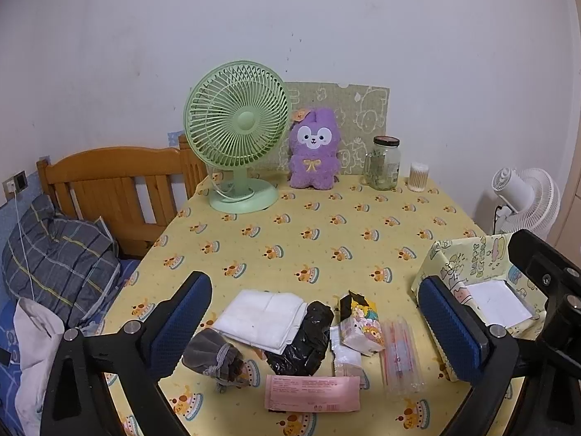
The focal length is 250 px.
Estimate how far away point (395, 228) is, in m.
0.506
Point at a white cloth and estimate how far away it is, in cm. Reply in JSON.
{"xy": [262, 319], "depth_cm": 24.1}
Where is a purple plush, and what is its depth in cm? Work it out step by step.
Pixel: (315, 165)
Edge pixels: (314, 109), (314, 188)
Size in pixels = 188 - 109 = 79 px
Actual size ≈ 22.0 cm
Distance from the camera = focal length · actual size / size in pixels = 250 · 22.0 / 79 = 69.6 cm
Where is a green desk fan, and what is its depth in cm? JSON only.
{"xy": [237, 111], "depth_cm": 41.7}
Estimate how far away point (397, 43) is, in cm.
61.1
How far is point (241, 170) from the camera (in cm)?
57.2
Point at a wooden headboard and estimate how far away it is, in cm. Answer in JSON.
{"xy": [100, 176], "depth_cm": 69.4}
